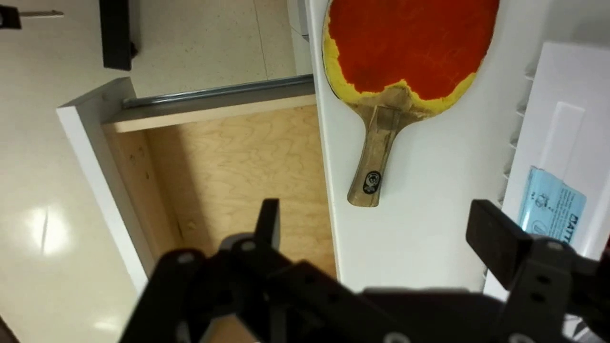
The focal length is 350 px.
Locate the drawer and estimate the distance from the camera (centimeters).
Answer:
(248, 157), 51.4 centimeters

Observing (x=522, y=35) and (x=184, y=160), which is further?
(x=184, y=160)

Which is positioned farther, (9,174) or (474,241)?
(9,174)

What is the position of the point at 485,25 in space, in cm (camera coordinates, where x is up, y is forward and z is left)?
(13.0, 30.8, -15.6)

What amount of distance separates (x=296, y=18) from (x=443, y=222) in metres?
0.78

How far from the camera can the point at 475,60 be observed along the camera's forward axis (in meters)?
0.32

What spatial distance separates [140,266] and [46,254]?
1.17m

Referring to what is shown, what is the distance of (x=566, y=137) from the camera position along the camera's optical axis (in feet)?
0.86

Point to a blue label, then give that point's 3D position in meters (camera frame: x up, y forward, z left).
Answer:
[550, 202], at (-0.023, 0.280, -0.194)

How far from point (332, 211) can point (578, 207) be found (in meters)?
0.21

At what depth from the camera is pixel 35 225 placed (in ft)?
4.05

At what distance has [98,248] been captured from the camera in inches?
51.66

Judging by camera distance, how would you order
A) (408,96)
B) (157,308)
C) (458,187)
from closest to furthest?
(157,308)
(408,96)
(458,187)

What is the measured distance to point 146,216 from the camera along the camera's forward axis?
17.58 inches

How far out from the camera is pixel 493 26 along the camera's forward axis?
12.25 inches

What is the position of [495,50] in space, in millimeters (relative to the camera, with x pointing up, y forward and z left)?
(114, 327, -175)

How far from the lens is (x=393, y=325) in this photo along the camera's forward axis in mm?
73

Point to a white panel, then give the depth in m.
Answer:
(566,124), 0.261 m

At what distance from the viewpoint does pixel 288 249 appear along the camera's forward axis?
23.66 inches

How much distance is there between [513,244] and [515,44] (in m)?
0.28

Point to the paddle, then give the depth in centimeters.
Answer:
(395, 90), 30.9 centimeters
